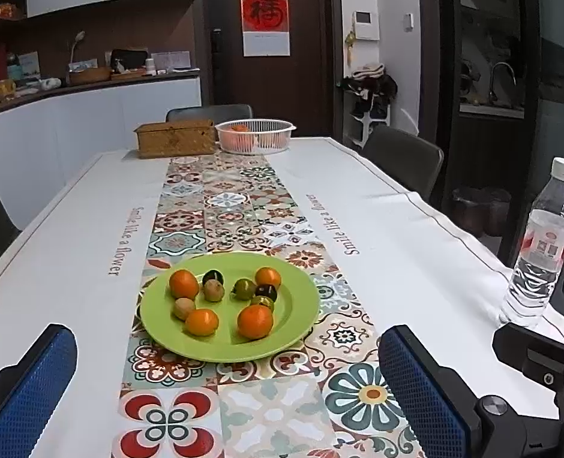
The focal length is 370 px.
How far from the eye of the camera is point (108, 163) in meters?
1.09

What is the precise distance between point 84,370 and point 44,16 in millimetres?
2189

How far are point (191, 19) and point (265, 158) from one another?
148.6cm

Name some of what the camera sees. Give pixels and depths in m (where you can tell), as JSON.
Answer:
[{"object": "water bottle", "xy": [539, 244]}, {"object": "green plate", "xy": [295, 325], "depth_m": 0.405}, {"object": "wicker box", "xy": [176, 138], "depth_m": 1.115}, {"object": "white basket", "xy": [254, 136], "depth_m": 1.117}]

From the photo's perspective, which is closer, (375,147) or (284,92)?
(375,147)

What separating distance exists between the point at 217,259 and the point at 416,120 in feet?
6.19

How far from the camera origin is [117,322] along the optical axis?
1.361ft

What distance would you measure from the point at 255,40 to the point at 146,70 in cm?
79.8

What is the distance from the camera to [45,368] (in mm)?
83

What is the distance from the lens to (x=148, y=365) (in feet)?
1.17

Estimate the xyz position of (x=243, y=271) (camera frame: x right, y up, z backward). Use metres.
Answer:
(-0.053, -0.060, -0.512)

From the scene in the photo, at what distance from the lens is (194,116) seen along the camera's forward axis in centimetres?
139.2

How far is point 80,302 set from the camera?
17.52 inches

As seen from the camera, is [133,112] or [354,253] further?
[133,112]

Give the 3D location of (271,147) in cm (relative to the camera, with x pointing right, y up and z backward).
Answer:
(-3.0, 26.0, -115.9)

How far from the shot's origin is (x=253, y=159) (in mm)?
1092

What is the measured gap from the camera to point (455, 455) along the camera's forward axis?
2.69 inches

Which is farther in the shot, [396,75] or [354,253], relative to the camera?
[396,75]
